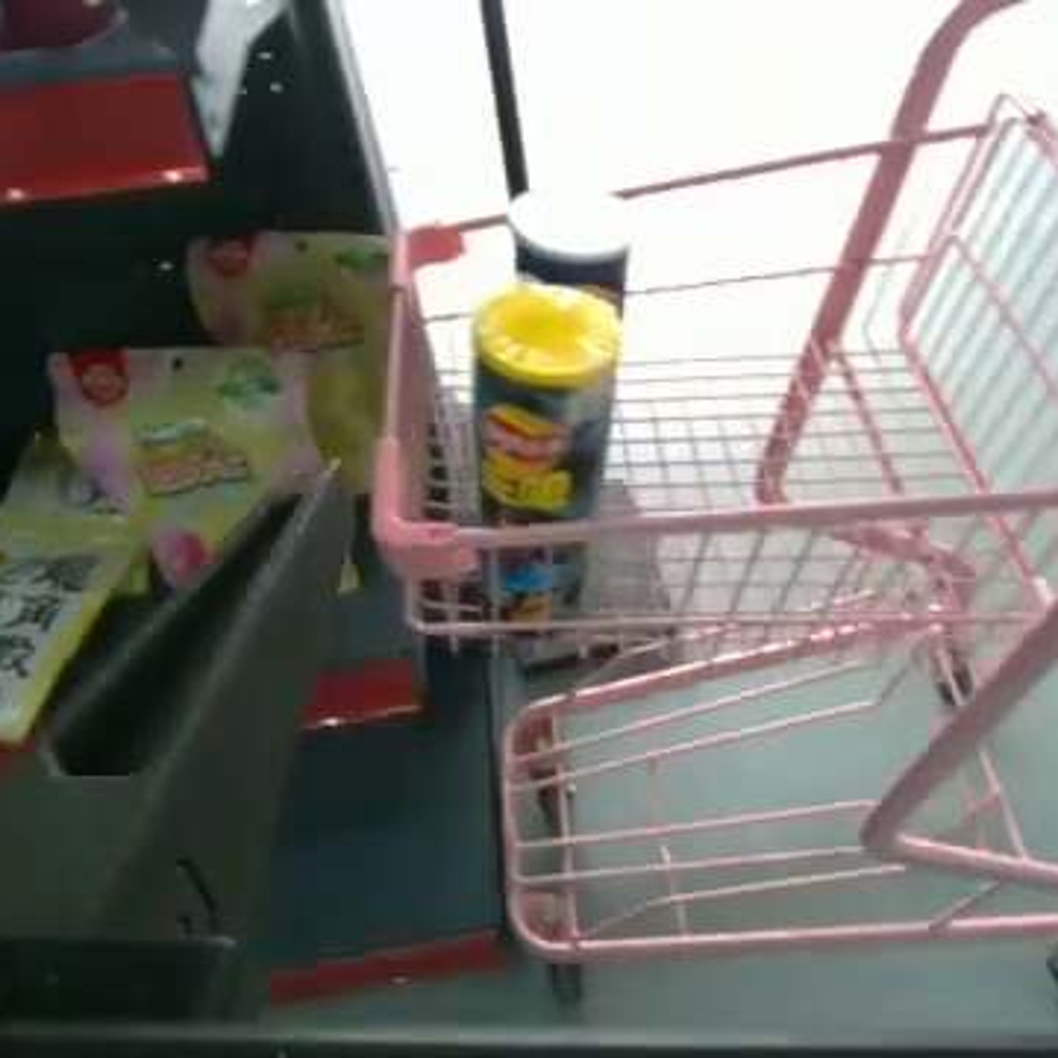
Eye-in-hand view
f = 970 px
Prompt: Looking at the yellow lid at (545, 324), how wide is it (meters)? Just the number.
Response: 0.064

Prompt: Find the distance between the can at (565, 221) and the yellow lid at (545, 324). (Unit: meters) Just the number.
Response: 0.100

